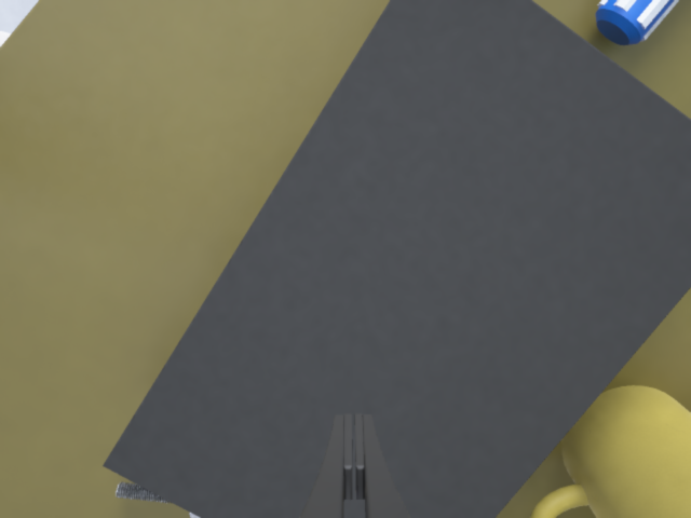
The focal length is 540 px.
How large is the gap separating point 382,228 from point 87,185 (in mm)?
145

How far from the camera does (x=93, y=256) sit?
0.859 feet

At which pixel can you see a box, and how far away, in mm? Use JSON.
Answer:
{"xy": [431, 273], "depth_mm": 210}

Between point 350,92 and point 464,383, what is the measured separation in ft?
0.406

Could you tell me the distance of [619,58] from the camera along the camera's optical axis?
239 mm

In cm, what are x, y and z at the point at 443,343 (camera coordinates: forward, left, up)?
(21.7, -3.9, -3.4)

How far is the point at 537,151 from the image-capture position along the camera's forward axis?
0.198 metres

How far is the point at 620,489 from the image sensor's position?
23.2 centimetres

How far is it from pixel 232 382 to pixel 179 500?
0.062 metres

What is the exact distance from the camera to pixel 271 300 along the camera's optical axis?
0.213 m

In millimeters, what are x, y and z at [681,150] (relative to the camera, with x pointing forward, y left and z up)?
(198, -123, 40)

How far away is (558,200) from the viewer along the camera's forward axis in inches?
7.98

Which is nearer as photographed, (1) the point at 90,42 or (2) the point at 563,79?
(2) the point at 563,79

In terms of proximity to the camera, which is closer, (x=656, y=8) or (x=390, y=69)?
(x=390, y=69)

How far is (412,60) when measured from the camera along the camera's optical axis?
0.190m

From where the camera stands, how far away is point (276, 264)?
0.686 feet

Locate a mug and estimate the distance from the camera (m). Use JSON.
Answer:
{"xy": [627, 458], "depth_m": 0.237}

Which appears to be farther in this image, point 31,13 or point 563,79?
point 31,13

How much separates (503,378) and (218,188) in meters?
0.152
